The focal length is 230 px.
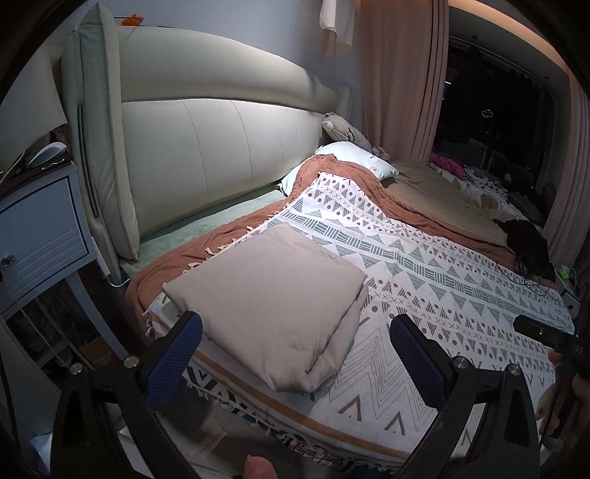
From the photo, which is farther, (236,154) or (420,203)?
(420,203)

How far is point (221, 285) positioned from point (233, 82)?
0.693 meters

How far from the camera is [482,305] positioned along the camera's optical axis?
1.729 feet

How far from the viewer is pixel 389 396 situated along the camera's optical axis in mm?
303

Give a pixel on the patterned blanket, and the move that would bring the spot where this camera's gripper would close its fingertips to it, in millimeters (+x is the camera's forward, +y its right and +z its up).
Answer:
(442, 280), offset (491, 488, -67)

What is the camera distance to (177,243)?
1.915 ft

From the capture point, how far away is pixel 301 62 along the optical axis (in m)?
1.060

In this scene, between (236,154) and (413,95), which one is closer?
(236,154)

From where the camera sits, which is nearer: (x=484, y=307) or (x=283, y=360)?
(x=283, y=360)

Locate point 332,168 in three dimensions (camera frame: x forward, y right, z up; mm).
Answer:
(1018, 186, 385)

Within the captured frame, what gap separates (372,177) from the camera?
102.3 cm

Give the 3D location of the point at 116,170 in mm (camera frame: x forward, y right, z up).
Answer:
(364, -390, 175)

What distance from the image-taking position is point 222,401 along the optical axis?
309mm

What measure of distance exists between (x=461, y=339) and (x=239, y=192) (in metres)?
0.893

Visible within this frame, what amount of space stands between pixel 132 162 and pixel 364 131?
164.1cm

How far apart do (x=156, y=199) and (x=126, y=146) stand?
0.584ft

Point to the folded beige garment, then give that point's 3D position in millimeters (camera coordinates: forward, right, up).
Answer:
[269, 313], at (373, -41, -109)

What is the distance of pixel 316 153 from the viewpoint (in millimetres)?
1164

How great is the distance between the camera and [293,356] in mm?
300
